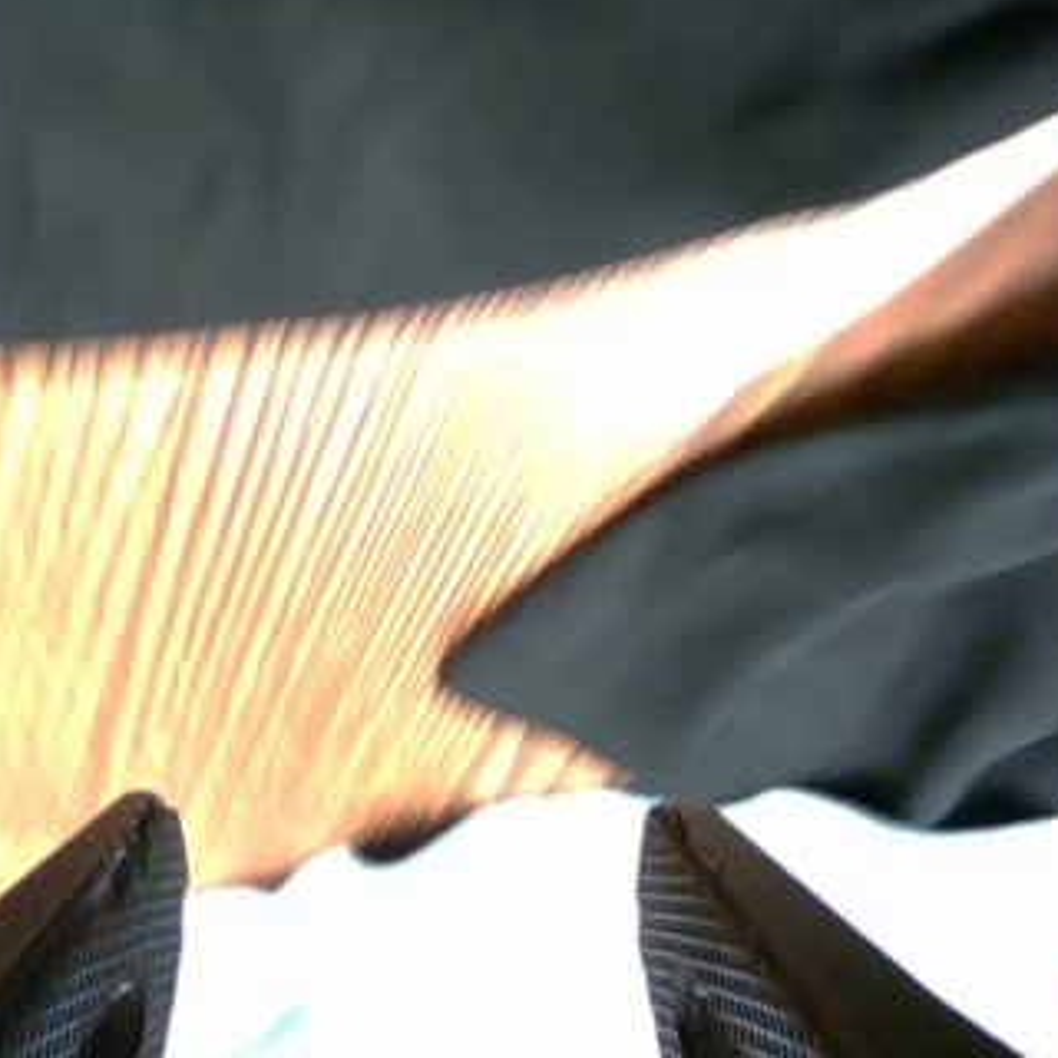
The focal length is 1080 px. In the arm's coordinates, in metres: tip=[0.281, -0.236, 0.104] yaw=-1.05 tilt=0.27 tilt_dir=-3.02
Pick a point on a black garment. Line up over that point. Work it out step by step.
Black garment: pixel (163, 97)
Where the gripper would land: (479, 262)
Gap right in the picture ≈ -0.050 m
Gap up in the picture ≈ 0.027 m
Picture right, in the arm's axes = (cos(yaw), sin(yaw)) = (cos(-1.05), sin(-1.05)) = (0.498, -0.867)
Picture up, in the arm's axes = (-sin(yaw), cos(yaw)) = (0.867, 0.498)
Move = gap right · picture right + gap up · picture up = -0.050 · (0.498, -0.867) + 0.027 · (0.867, 0.498) = (-0.001, 0.057) m
New position = tip + move = (0.281, -0.236) + (-0.001, 0.057) = (0.280, -0.179) m
Distance to move = √((-0.001)² + 0.057²) = 0.057 m
Lined up to begin with (within 0.02 m)? 0.057 ≥ 0.02, so no
